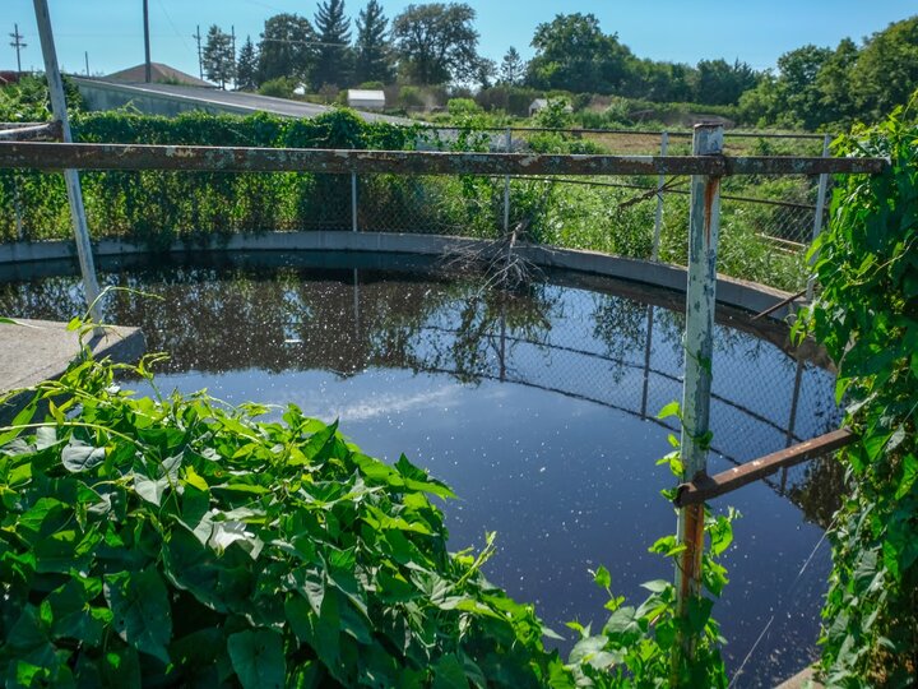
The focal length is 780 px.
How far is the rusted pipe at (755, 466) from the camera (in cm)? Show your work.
Endpoints: (675, 499), (855, 434)
True size: about 40.5 cm
Apparent size = sqrt((855 - 675)^2 + (499 - 434)^2) = 191 px
Distance = focal length * true size / apparent size = 780 * 40.5 / 191 = 165.4 cm
